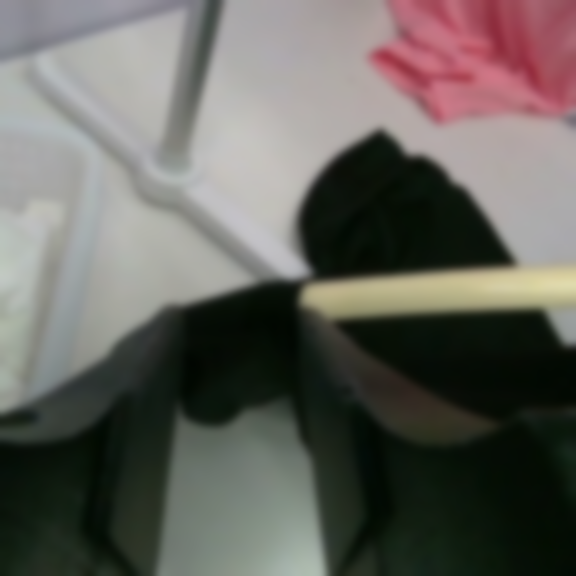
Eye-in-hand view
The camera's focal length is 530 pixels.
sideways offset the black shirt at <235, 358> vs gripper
0.1 inches to the left.
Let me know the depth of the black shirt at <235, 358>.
Estimated at 6.6 inches.
